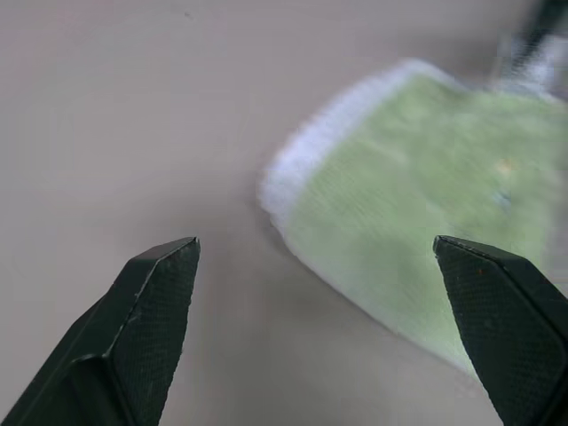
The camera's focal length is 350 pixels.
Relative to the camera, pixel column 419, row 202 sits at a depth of one hundred eighty millimetres.
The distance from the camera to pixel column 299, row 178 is one hundred ninety-nine millimetres.
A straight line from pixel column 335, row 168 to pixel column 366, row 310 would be eighty-three millimetres long.
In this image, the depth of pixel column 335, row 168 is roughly two hundred millimetres.
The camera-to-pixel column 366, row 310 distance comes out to one hundred fifty-three millimetres.
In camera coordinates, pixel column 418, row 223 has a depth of one hundred seventy-three millimetres.
